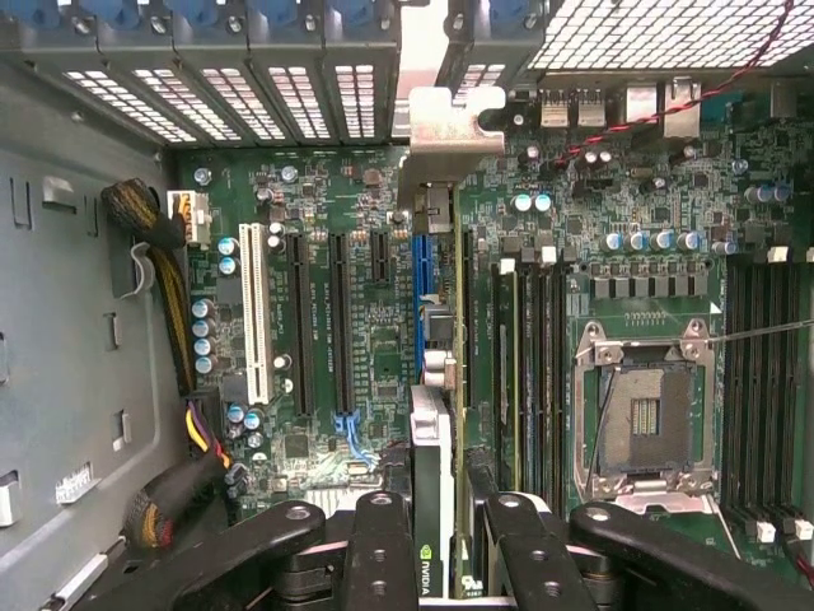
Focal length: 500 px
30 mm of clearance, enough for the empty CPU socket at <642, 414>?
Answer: No
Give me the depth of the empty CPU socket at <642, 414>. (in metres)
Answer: Approximately 0.262 m
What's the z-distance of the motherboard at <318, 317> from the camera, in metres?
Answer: Approximately 0.251 m
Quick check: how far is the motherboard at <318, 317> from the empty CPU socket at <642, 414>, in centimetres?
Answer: Approximately 17.6 cm
